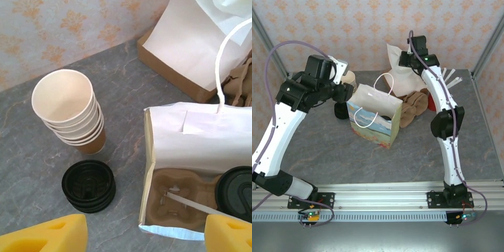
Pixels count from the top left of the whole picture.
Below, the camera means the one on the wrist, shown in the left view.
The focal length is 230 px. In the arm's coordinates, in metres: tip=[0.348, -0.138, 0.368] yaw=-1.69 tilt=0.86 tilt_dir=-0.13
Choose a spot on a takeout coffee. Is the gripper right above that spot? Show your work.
Takeout coffee: pixel (249, 195)
Where the gripper would land: (145, 231)
Offset right in the image ~ 0.143 m
Offset up in the image ~ 0.048 m
Image right, in the arm's axes = (cos(yaw), sin(yaw)) = (cos(-1.69), sin(-1.69)) = (-0.119, -0.993)
Image up, in the arm's axes = (-sin(yaw), cos(yaw)) = (0.993, -0.119)
Move = offset right * image right + offset up * image up = 0.143 * (-0.119, -0.993) + 0.048 * (0.993, -0.119) = (0.031, -0.148) m
New position = tip + move = (0.348, -0.138) + (0.031, -0.148) = (0.379, -0.286) m
Distance to move = sqrt(0.031**2 + (-0.148)**2) = 0.151 m
Lined up (within 0.02 m)? 0.151 >= 0.02, so no
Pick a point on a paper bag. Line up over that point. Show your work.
Paper bag: pixel (239, 139)
Where the gripper would land: (145, 231)
Offset right in the image ~ 0.115 m
Offset up in the image ~ 0.105 m
Image right, in the arm's axes = (cos(yaw), sin(yaw)) = (cos(-1.69), sin(-1.69)) = (-0.119, -0.993)
Image up, in the arm's axes = (-sin(yaw), cos(yaw)) = (0.993, -0.119)
Move = offset right * image right + offset up * image up = 0.115 * (-0.119, -0.993) + 0.105 * (0.993, -0.119) = (0.091, -0.127) m
New position = tip + move = (0.348, -0.138) + (0.091, -0.127) = (0.439, -0.265) m
Distance to move = sqrt(0.091**2 + (-0.127)**2) = 0.156 m
Lined up before the move (within 0.02 m)? 0.156 >= 0.02, so no
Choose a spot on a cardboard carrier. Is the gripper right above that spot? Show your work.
Cardboard carrier: pixel (177, 198)
Where the gripper would land: (145, 231)
Offset right in the image ~ 0.056 m
Offset up in the image ~ 0.060 m
Image right, in the arm's axes = (cos(yaw), sin(yaw)) = (cos(-1.69), sin(-1.69)) = (-0.119, -0.993)
Image up, in the arm's axes = (-sin(yaw), cos(yaw)) = (0.993, -0.119)
Move = offset right * image right + offset up * image up = 0.056 * (-0.119, -0.993) + 0.060 * (0.993, -0.119) = (0.053, -0.063) m
New position = tip + move = (0.348, -0.138) + (0.053, -0.063) = (0.401, -0.201) m
Distance to move = sqrt(0.053**2 + (-0.063)**2) = 0.082 m
Lined up (within 0.02 m)? 0.082 >= 0.02, so no
